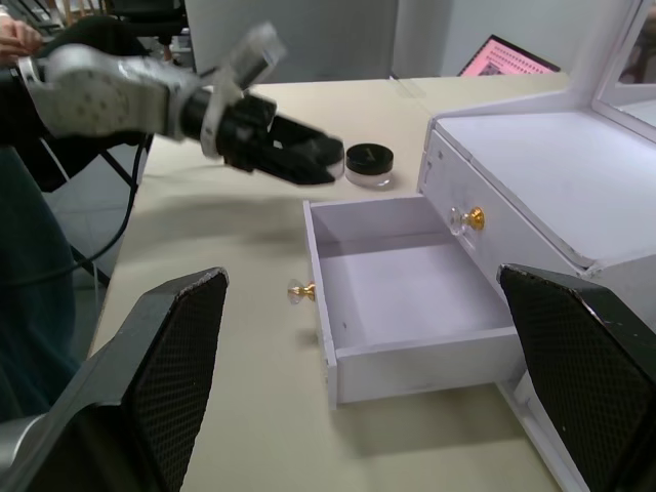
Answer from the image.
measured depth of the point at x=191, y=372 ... 7.3 cm
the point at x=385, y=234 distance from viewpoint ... 33.4 cm
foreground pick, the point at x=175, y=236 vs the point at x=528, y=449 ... the point at x=528, y=449
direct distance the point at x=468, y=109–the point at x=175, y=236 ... 26.7 cm
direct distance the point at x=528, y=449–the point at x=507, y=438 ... 1.2 cm
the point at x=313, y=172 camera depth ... 32.9 cm
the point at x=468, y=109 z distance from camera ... 28.5 cm
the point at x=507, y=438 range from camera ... 22.9 cm
